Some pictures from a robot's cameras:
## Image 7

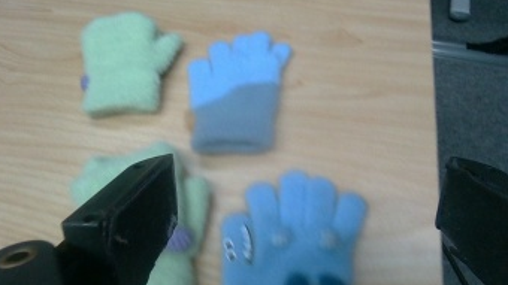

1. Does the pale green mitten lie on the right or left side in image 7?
left
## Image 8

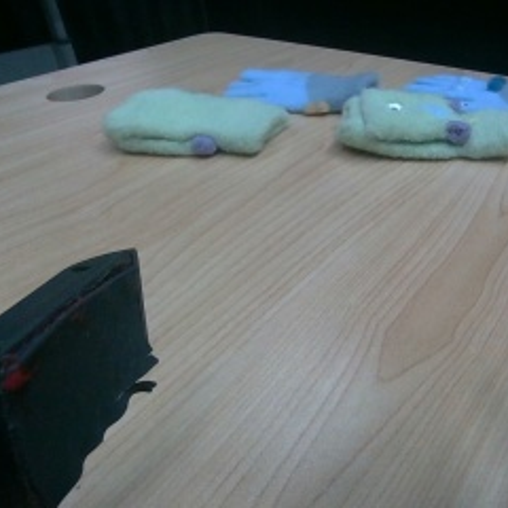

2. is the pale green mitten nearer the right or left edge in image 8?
left
